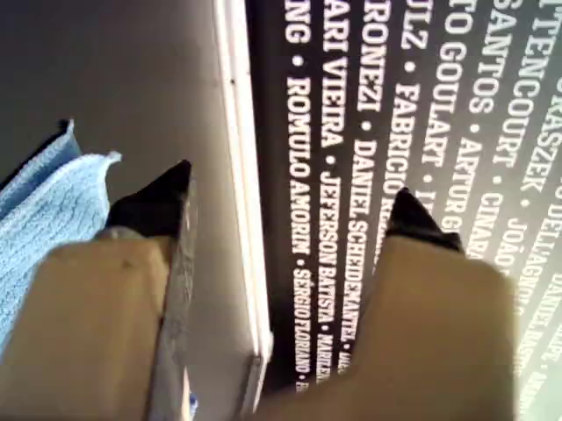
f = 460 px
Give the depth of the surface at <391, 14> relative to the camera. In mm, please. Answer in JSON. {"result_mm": 503}
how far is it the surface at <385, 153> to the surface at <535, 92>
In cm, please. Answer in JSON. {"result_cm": 18}
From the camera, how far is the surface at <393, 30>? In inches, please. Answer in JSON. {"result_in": 20}
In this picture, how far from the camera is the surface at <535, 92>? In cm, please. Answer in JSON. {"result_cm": 53}
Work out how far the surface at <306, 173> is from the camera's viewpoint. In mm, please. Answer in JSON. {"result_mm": 660}
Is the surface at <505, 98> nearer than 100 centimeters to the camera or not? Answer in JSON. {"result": true}
